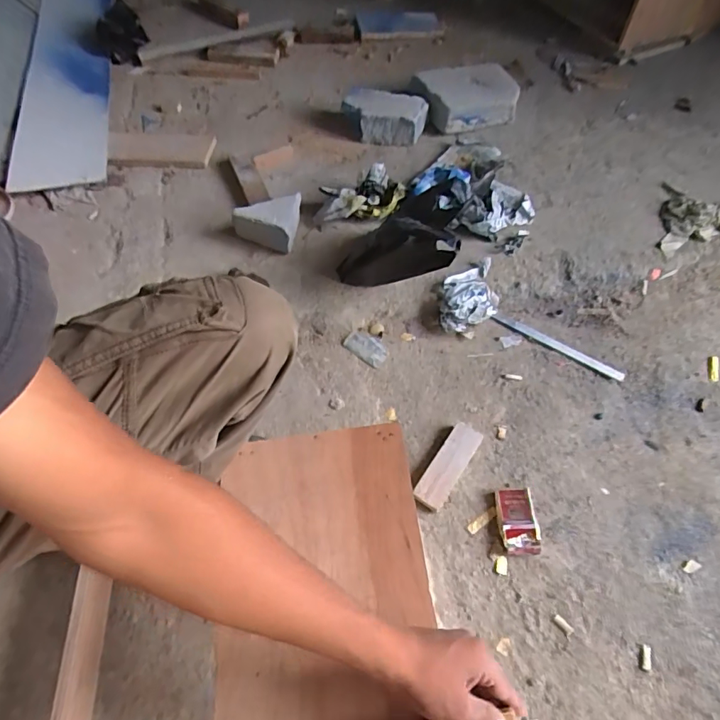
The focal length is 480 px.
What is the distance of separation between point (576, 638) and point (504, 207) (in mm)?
833

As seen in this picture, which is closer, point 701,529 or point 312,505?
point 312,505

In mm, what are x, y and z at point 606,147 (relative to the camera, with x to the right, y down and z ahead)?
(644, -555, 1247)

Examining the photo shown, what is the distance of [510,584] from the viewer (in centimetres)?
71.0

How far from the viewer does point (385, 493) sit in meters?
0.55

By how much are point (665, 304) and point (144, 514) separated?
3.460 feet

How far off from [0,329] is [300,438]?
41.0 cm

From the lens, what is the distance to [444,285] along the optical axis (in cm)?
96.2

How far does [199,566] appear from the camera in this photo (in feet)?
1.04

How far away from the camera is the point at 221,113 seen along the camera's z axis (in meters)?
1.29

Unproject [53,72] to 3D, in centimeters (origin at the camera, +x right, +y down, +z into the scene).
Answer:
(-89.1, -83.7, 138.9)

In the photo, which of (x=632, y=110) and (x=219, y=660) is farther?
(x=632, y=110)

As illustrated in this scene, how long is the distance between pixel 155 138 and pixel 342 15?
0.75 m

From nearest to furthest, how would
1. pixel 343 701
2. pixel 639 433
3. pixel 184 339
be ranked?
1. pixel 184 339
2. pixel 343 701
3. pixel 639 433

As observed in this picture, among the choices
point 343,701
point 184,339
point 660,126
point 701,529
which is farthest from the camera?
point 660,126

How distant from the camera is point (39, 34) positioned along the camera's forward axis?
1.46 metres

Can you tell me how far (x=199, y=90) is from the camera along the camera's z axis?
4.435 feet

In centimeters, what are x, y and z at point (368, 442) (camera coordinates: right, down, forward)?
(1.1, 10.1, 59.0)

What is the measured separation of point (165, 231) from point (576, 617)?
1032 mm

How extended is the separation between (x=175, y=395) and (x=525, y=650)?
602 millimetres

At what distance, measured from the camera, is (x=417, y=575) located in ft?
1.69

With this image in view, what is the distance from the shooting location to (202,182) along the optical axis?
1.14 metres

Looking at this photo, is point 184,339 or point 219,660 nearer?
point 184,339
